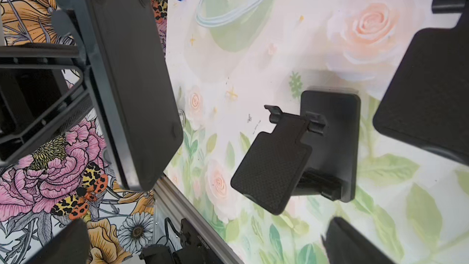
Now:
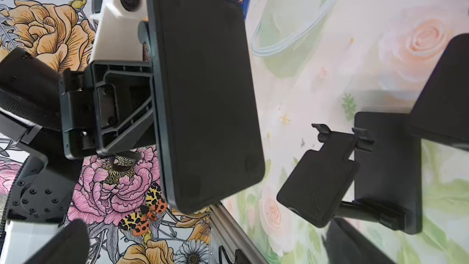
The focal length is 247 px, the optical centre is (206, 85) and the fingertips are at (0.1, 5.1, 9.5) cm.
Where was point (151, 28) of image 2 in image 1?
[82, 23]
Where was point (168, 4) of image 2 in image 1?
out of view
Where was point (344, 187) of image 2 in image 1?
[298, 172]
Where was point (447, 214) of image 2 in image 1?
[376, 183]
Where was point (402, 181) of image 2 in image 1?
[341, 156]
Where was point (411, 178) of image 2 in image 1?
[349, 153]
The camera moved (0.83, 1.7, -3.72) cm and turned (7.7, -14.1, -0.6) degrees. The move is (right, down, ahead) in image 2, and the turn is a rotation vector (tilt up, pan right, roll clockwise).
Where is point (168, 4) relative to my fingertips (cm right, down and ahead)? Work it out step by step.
Match in image 1: out of view, so can't triangulate
Depth: about 13.1 cm
Right of the camera: about -2.0 cm
Down from the camera: about -4.0 cm
Offset = (right, down, depth) - fingertips = (-2.0, -4.0, 13.1) - (0.1, 5.1, 9.5) = (-2.1, -9.1, 3.6) cm
Between the fingers? no
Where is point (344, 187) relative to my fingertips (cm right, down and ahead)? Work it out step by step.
Match in image 1: (298, 172)
Lens distortion: small
With the camera's turn undone = (298, 172) rotated by (-7.7, 14.1, 0.6) degrees = (384, 229)
Disparity in y = 229 - 187 = 42 px
Pixels from centre = 229 - 85 = 144 px
Depth = (focal length * move down - pixels from centre * move ahead) / disparity = (247 * 1.7 - 144 * (-3.72)) / 42 = (419.9 - (-535.68)) / 42 = 955.58 / 42 = 22.8 cm
Right of the camera: about 12.7 cm
Down from the camera: about 8.7 cm
Offset = (right, down, depth) - fingertips = (12.7, 8.7, 22.8) - (0.1, 5.1, 9.5) = (12.6, 3.6, 13.3) cm
Between the fingers? no
